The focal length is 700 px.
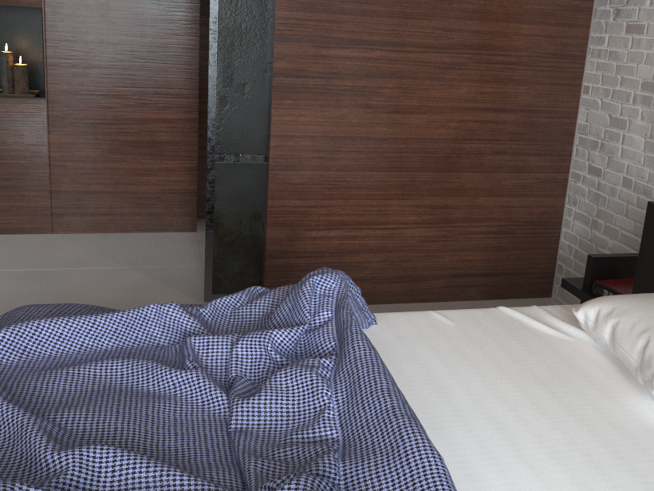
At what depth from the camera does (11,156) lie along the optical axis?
4016 millimetres

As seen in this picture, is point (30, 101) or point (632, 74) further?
point (30, 101)

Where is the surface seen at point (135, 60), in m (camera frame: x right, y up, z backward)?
(-1.10, 1.06, -4.00)

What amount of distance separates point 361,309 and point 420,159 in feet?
4.39

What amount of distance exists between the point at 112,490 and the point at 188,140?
3.21 m

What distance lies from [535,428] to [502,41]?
2.07m

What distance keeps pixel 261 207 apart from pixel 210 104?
525 mm

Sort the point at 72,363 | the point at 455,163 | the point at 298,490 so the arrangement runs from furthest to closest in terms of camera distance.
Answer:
the point at 455,163 > the point at 72,363 > the point at 298,490

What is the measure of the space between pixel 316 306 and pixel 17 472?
0.78m

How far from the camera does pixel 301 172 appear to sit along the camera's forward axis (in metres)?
3.16

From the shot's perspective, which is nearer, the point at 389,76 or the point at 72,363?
the point at 72,363

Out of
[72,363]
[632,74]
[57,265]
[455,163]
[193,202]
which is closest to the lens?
[72,363]

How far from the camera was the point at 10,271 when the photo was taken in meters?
3.59

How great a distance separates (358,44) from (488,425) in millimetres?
1903

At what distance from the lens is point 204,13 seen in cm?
428

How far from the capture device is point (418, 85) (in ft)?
10.4

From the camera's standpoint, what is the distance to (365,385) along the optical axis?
1459mm

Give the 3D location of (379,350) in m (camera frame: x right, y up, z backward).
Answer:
(0.15, -0.29, -2.00)

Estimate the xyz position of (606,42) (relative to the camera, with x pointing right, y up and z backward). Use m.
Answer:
(1.28, 0.93, -3.16)

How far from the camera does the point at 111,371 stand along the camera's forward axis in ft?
5.33

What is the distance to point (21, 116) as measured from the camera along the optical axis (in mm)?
3959

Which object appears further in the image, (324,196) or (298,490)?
(324,196)

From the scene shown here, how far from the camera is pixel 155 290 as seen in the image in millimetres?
3476
